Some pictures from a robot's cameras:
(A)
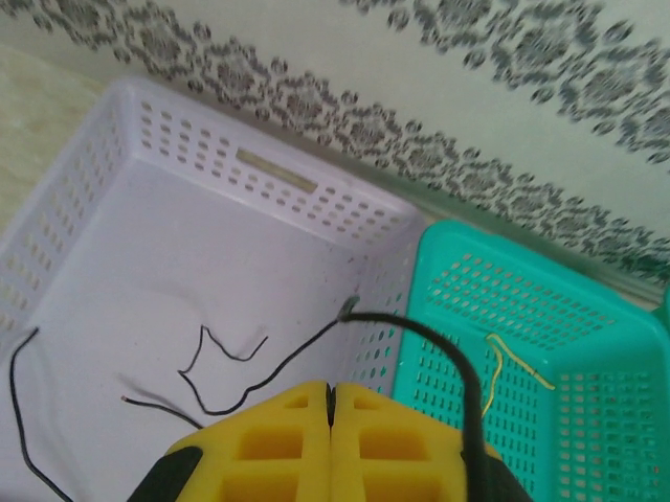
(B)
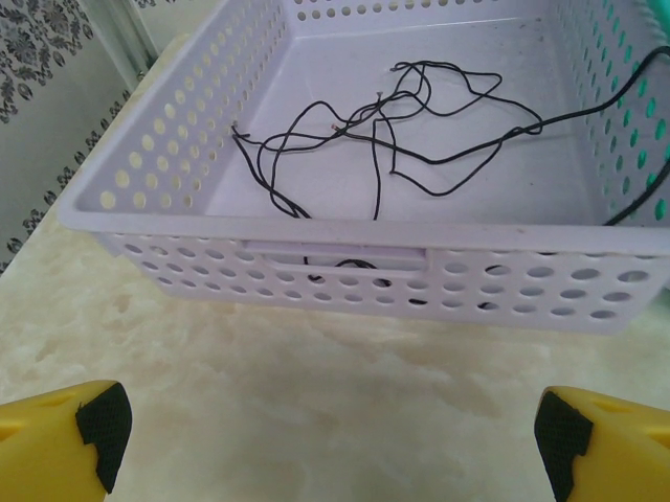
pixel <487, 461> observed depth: 16 cm
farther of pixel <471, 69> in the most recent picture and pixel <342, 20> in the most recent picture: pixel <342, 20> in the most recent picture
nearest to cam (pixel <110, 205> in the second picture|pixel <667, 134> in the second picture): pixel <667, 134> in the second picture
